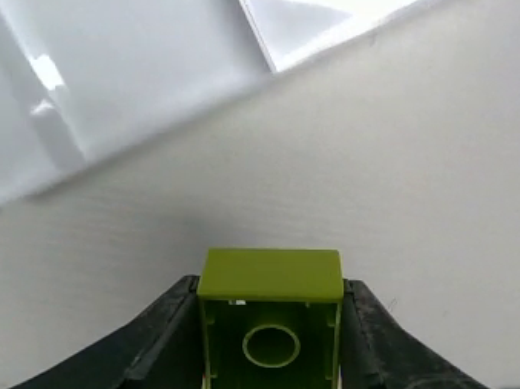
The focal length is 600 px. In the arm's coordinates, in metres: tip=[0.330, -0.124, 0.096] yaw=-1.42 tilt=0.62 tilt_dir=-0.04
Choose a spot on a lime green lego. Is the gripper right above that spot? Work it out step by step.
Lime green lego: at (270, 302)
Where the gripper would land: (273, 292)
Gap right in the image ≈ -0.003 m
Gap up in the image ≈ 0.003 m
Image right, in the arm's axes = (cos(yaw), sin(yaw)) = (cos(-1.42), sin(-1.42)) = (0.150, -0.989)
Image up, in the arm's axes = (-sin(yaw), cos(yaw)) = (0.989, 0.150)
Move = gap right × image right + gap up × image up = -0.003 × (0.150, -0.989) + 0.003 × (0.989, 0.150) = (0.003, 0.003) m
Target = tip + move = (0.330, -0.124) + (0.003, 0.003) = (0.333, -0.121) m
Distance to move = √(0.003² + 0.003²) = 0.004 m
Lined up (within 0.02 m)? 0.004 < 0.02, so yes
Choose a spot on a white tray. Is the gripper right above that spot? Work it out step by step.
White tray: at (28, 11)
Where the gripper would land: (273, 292)
Gap right in the image ≈ -0.078 m
Gap up in the image ≈ 0.072 m
Image right, in the arm's axes = (cos(yaw), sin(yaw)) = (cos(-1.42), sin(-1.42)) = (0.150, -0.989)
Image up, in the arm's axes = (-sin(yaw), cos(yaw)) = (0.989, 0.150)
Move = gap right × image right + gap up × image up = -0.078 × (0.150, -0.989) + 0.072 × (0.989, 0.150) = (0.060, 0.088) m
Target = tip + move = (0.330, -0.124) + (0.060, 0.088) = (0.390, -0.036) m
Distance to move = √(0.060² + 0.088²) = 0.107 m
Lined up (within 0.02 m)? 0.107 ≥ 0.02, so no
